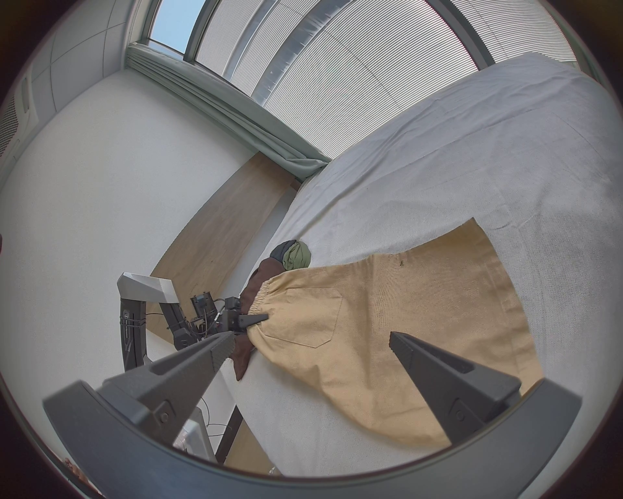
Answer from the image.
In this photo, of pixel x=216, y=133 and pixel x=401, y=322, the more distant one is pixel x=216, y=133.
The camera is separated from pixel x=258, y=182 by 120.5 cm.
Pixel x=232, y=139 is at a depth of 118.1 cm.
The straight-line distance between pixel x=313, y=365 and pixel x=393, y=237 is 27.0 cm.
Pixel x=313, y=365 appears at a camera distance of 22.3 cm.
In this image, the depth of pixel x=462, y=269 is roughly 17.7 cm.
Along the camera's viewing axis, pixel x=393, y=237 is 31.4 cm out.
